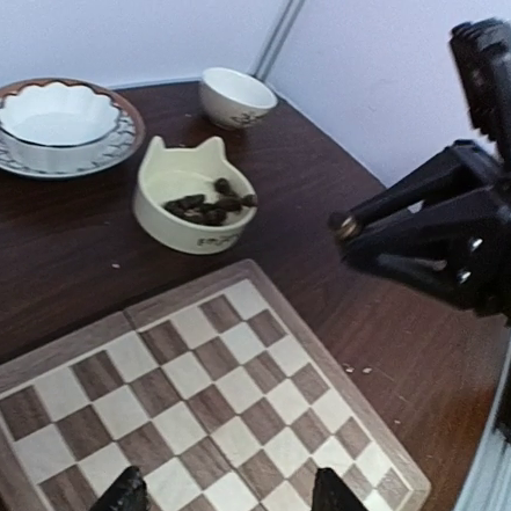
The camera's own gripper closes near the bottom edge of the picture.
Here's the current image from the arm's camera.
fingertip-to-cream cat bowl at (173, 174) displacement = left 0.066 m, up 0.024 m and forward 0.384 m
